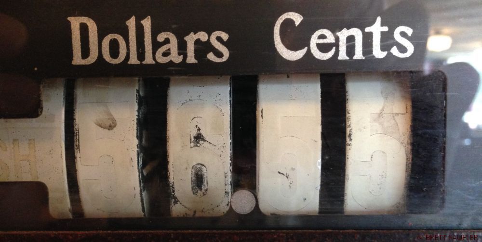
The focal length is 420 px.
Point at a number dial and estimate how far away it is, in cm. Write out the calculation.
Pixel: (377, 143)
Endpoints: (374, 213), (379, 73)
Apparent size = √((379 − 374)² + (213 − 73)²) = 140 px
Physical size ≈ 3.8 cm
Distance = focal length × physical size ÷ apparent size = 420 × 3.8 ÷ 140 = 11.4 cm
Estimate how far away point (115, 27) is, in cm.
10.7
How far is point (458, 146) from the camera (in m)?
0.11
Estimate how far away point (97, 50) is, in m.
0.11
